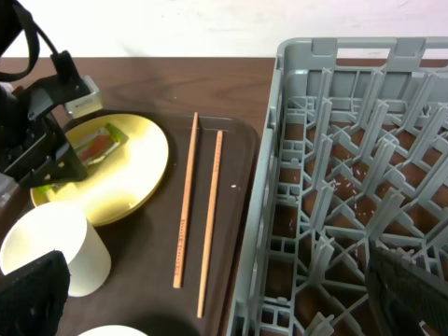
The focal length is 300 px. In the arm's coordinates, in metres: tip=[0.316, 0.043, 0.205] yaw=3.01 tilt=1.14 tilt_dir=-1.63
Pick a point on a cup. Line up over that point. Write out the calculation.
Cup: pixel (52, 228)
Spot straight below the gripper: below the picture
Gap right in the picture ≈ -0.173 m
Gap up in the picture ≈ 0.104 m
Picture right, in the arm's axes = (cos(yaw), sin(yaw)) = (cos(3.01), sin(3.01)) = (-0.991, 0.131)
Picture up, in the arm's axes = (-sin(yaw), cos(yaw)) = (-0.131, -0.991)
Move = gap right × picture right + gap up × picture up = -0.173 × (-0.991, 0.131) + 0.104 × (-0.131, -0.991) = (0.158, -0.126) m
New position = tip + move = (0.316, 0.043) + (0.158, -0.126) = (0.474, -0.083) m
Distance to move = √(0.158² + (-0.126)²) = 0.202 m
Lined up before moving (within 0.02 m)? 0.202 ≥ 0.02, so no
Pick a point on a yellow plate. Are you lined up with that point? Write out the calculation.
Yellow plate: pixel (119, 186)
Spot straight below the gripper: below the picture
Gap right in the picture ≈ -0.153 m
Gap up in the picture ≈ 0.199 m
Picture right, in the arm's axes = (cos(yaw), sin(yaw)) = (cos(3.01), sin(3.01)) = (-0.991, 0.131)
Picture up, in the arm's axes = (-sin(yaw), cos(yaw)) = (-0.131, -0.991)
Move = gap right × picture right + gap up × picture up = -0.153 × (-0.991, 0.131) + 0.199 × (-0.131, -0.991) = (0.126, -0.217) m
New position = tip + move = (0.316, 0.043) + (0.126, -0.217) = (0.442, -0.174) m
Distance to move = √(0.126² + (-0.217)²) = 0.251 m
Lined up (within 0.02 m)? 0.251 ≥ 0.02, so no
